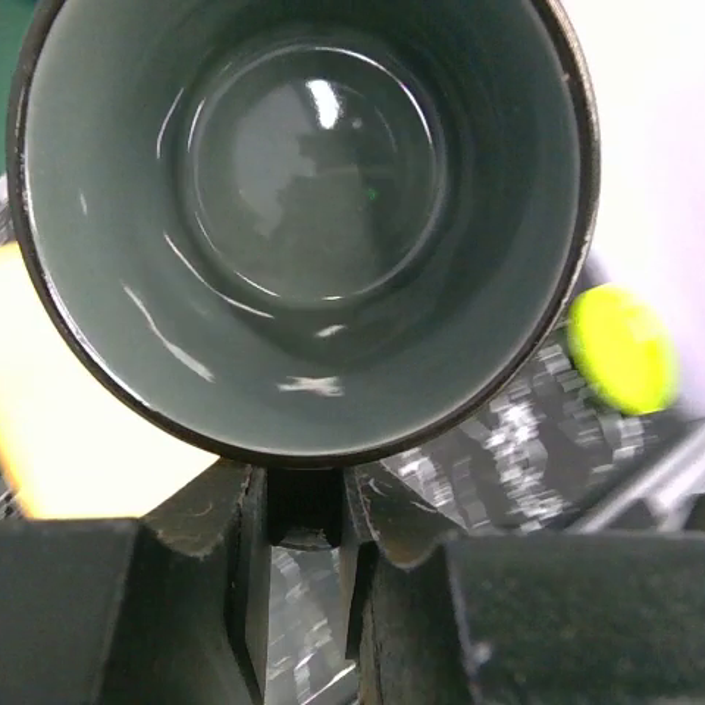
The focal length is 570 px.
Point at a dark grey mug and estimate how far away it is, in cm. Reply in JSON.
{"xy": [304, 216], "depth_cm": 11.6}
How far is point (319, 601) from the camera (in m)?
0.41
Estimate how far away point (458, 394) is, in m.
0.10
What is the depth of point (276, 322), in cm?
11.7
